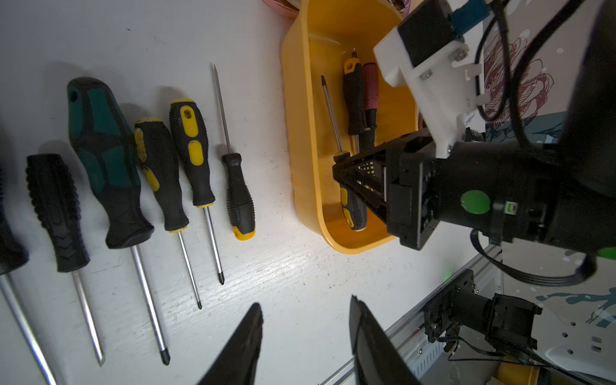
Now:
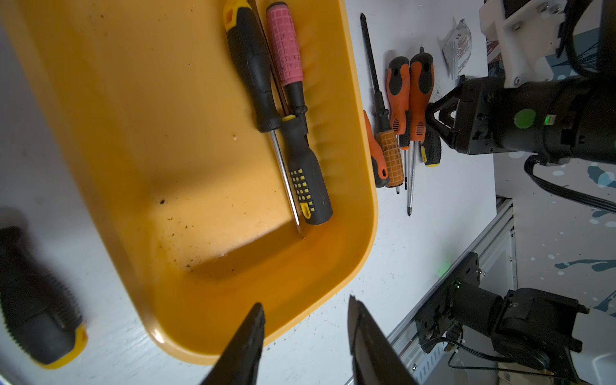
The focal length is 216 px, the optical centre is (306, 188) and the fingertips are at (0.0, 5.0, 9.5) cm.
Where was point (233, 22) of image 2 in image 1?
[352, 70]
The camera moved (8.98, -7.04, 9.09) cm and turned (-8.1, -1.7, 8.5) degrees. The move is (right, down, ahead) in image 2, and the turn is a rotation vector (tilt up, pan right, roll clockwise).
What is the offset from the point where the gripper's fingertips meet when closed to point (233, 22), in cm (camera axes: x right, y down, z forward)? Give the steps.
Match in image 1: (352, 70)
Lens distortion: small
Corrected for the turn = (352, 70) rotated by (8.1, 1.7, -8.5) degrees = (341, 19)
Disparity in x = 341 - 233 = 108 px
Pixels from centre = 341 - 306 = 35 px
Depth = (focal length * move right - pixels from centre * move ahead) / disparity = (216 * 8.98 - 35 * 9.09) / 108 = (1939.68 - 318.15) / 108 = 1621.53 / 108 = 15.0 cm
Right of the camera ≈ -5.1 cm
Down from the camera ≈ -10.8 cm
Offset = (right, down, depth) - fingertips = (-5.1, -10.8, 15.0) - (0.0, 5.0, 9.5) = (-5.1, -15.8, 5.5) cm
Between the fingers? no
